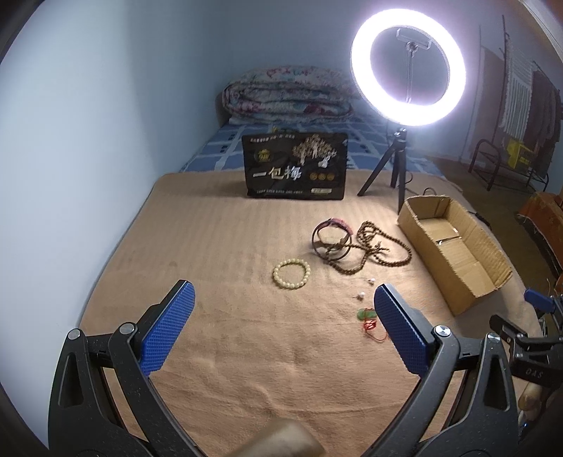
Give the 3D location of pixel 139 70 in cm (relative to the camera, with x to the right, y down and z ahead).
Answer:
(-39.2, -41.7, 38.9)

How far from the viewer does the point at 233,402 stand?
0.642 feet

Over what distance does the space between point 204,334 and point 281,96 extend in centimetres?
112.7

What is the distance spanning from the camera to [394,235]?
1.371 feet

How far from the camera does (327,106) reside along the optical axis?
3.490 ft

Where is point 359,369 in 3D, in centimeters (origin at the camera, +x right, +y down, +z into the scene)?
(10.3, 19.5, 22.4)

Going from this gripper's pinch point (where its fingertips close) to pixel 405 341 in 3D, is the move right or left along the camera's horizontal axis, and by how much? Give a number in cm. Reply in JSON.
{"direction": "right", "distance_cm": 5.2}

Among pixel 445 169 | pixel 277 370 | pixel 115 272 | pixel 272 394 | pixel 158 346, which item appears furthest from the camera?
pixel 445 169

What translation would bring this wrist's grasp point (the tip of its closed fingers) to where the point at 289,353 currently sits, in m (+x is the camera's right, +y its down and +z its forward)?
(0.011, 0.142, 0.121)

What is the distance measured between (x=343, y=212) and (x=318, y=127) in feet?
2.46

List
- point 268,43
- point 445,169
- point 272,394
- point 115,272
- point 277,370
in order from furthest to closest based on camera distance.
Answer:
point 445,169
point 268,43
point 115,272
point 277,370
point 272,394

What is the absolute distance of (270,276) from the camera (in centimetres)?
35.2

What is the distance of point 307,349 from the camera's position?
0.25 meters

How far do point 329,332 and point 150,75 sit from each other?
0.77 meters

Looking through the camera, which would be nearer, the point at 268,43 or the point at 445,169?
the point at 268,43

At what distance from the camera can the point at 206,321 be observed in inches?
11.23

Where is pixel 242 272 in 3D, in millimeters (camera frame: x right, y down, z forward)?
(-66, 86, 358)

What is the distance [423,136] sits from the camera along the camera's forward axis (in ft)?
5.26

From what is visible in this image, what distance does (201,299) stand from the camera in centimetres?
31.4

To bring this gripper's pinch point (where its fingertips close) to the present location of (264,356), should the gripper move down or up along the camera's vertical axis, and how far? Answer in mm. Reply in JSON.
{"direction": "down", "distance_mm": 145}

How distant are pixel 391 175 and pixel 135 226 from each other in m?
0.75

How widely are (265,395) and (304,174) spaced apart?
44.4cm

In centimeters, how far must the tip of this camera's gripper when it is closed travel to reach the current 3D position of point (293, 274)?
23.2

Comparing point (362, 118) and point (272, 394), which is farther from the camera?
point (362, 118)

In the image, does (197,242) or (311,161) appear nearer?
(197,242)

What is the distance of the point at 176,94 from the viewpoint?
2.023 ft

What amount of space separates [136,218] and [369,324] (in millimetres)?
575
